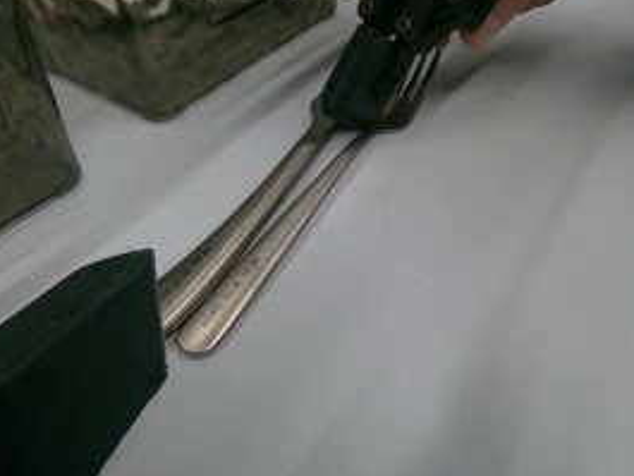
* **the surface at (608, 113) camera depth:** 25.8 centimeters.
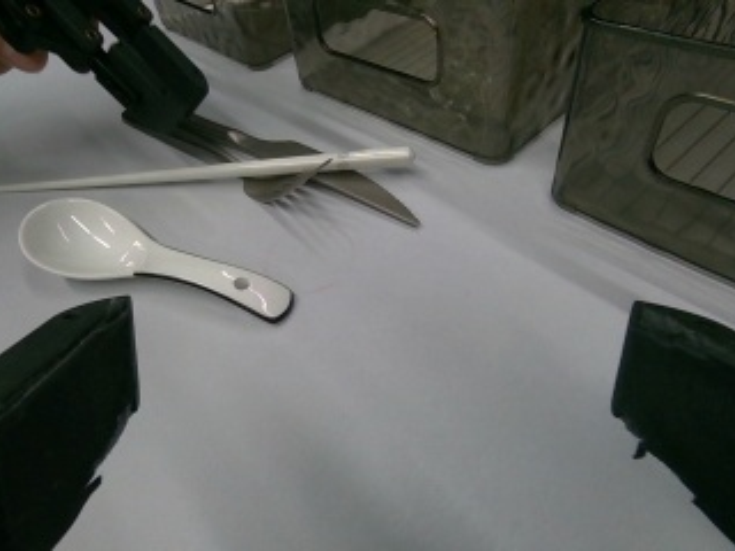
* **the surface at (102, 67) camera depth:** 21.4 centimeters.
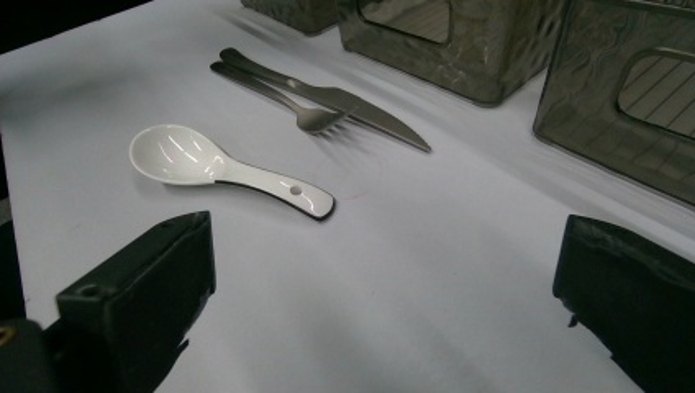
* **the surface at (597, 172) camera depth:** 17.2 centimeters.
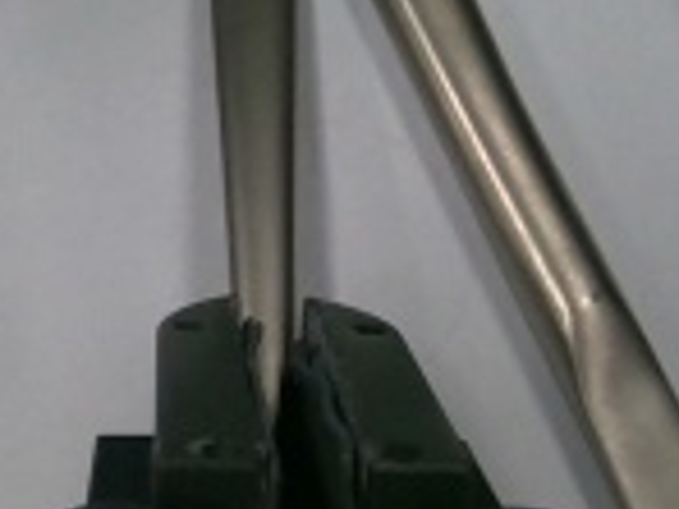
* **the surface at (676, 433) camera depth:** 12.0 centimeters.
